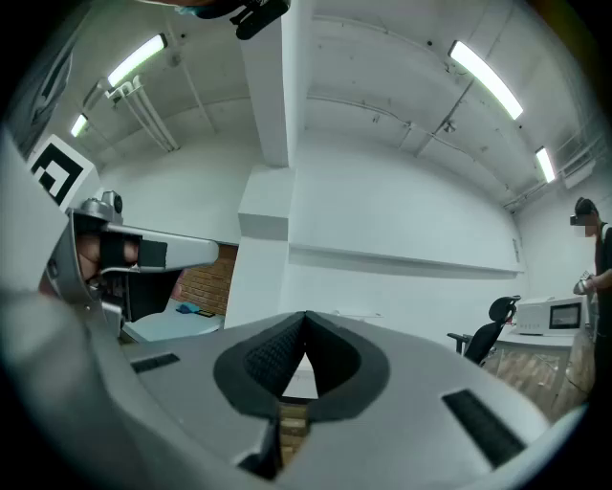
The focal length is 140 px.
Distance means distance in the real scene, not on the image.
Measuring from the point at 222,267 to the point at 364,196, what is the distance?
5.103 feet

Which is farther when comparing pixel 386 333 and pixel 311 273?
pixel 311 273

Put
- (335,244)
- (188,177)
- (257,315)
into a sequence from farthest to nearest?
1. (188,177)
2. (335,244)
3. (257,315)

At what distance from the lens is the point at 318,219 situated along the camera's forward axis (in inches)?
48.89

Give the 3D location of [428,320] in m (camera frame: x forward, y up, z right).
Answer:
(1.139, -0.803, 1.303)

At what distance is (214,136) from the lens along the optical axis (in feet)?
5.385

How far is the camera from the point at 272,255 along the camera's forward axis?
3.645ft

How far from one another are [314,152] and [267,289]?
151.9 cm

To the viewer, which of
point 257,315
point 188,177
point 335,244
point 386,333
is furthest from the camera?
point 188,177

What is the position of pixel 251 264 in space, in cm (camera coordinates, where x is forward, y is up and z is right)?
(108.5, -16.1, -42.7)

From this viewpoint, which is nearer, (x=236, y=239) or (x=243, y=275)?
(x=243, y=275)

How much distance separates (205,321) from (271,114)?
1549 mm

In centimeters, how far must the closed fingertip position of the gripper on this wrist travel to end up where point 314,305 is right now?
118.0

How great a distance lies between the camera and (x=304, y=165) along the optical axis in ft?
4.691

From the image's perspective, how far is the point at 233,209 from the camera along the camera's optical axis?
128.1cm

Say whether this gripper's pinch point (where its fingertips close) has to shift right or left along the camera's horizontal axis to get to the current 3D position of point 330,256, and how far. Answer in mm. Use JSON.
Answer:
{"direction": "right", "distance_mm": 238}

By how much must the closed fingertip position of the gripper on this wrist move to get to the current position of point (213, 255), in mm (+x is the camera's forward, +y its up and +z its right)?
(12, 43, -76)

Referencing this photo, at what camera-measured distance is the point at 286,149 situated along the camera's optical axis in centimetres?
102.3

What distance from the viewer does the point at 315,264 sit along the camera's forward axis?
1.289 metres

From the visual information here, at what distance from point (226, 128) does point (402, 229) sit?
265.2cm

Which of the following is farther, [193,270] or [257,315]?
[193,270]

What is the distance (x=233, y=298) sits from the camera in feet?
3.288

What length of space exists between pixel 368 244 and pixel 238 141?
2.034m

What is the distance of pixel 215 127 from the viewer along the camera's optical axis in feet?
5.222

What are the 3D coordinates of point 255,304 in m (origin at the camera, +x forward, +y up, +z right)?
(0.995, -0.451, -0.369)

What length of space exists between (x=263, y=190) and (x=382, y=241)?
1109 mm

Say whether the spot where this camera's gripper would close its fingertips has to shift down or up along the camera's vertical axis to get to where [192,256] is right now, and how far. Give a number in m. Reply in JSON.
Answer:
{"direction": "up", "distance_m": 0.043}
